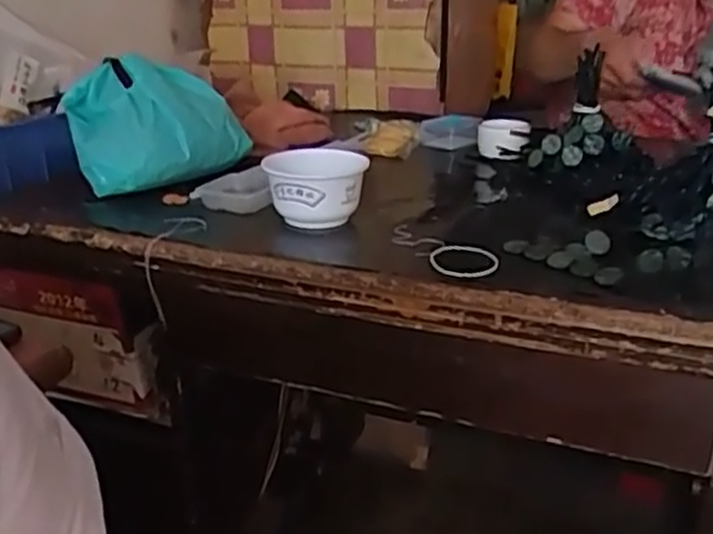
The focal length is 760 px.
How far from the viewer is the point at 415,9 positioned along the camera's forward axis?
3.851 ft

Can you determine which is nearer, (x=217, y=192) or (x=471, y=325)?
(x=471, y=325)

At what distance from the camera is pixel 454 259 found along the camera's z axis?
73.0 cm

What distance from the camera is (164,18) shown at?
1.36 m

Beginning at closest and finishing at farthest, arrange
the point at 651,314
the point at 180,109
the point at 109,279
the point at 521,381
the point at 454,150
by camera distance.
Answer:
the point at 651,314
the point at 521,381
the point at 109,279
the point at 180,109
the point at 454,150

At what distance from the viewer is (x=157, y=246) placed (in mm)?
753

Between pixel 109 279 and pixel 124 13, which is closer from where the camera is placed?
pixel 109 279

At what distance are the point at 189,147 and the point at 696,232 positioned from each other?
573mm

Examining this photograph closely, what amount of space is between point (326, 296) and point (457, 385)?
0.515ft

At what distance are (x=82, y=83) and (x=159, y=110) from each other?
10.0 centimetres

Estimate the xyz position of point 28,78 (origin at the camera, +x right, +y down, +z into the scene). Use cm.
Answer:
(-40.8, -23.5, 94.5)

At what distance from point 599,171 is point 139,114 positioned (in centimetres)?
55.2

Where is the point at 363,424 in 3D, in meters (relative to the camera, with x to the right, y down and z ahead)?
(0.014, 0.308, 1.481)

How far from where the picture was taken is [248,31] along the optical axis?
51.05 inches

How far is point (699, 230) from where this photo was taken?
2.499 ft

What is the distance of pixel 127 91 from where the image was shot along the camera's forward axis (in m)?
0.90

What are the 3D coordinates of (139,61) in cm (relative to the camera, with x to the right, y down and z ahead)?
(-25.5, -24.2, 89.5)

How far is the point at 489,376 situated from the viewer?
71.2cm

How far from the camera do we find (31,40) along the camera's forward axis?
38.36 inches

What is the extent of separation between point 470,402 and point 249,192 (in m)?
0.33

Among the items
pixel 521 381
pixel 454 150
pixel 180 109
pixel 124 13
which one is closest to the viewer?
pixel 521 381

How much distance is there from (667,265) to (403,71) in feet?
2.08

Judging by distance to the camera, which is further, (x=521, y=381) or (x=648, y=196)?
(x=648, y=196)
